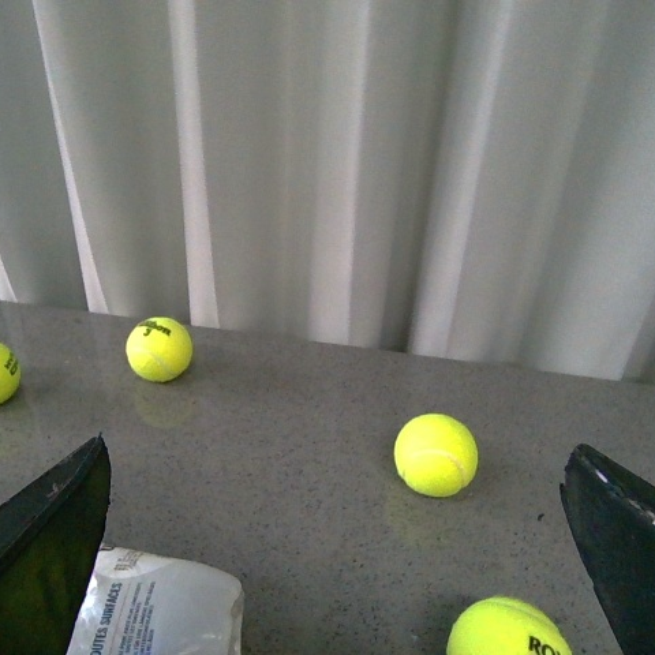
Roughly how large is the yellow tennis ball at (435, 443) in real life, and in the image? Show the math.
Physical span ≈ 6.6 cm
Endpoints: (435, 414), (435, 496)
Span in the image = 496 − 414 = 82 px
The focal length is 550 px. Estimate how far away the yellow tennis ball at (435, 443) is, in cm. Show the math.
Distance from the camera = focal length × physical span ÷ span in the image = 550 × 6.6 ÷ 82 = 44.3 cm
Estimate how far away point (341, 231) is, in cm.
58.6
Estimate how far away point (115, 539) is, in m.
0.42
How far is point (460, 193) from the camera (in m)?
0.55
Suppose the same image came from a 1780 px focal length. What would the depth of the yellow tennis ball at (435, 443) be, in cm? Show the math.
Distance from the camera = focal length × physical span ÷ span in the image = 1780 × 6.6 ÷ 82 = 143.3 cm
